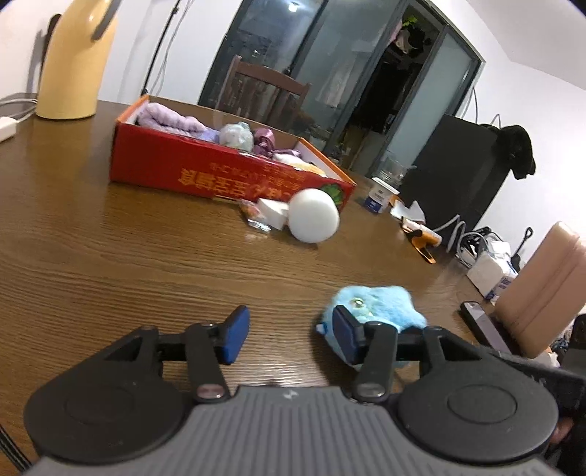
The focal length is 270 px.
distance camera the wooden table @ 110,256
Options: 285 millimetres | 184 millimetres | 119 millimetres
184 millimetres
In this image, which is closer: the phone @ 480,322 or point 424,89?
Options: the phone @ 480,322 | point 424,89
the phone @ 480,322
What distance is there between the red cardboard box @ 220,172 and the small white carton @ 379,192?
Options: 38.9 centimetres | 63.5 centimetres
38.9 centimetres
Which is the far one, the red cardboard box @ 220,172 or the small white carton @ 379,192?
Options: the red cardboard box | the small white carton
the small white carton
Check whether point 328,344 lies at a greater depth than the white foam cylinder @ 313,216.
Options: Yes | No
No
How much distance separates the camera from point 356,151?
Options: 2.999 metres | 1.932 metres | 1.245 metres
2.999 metres
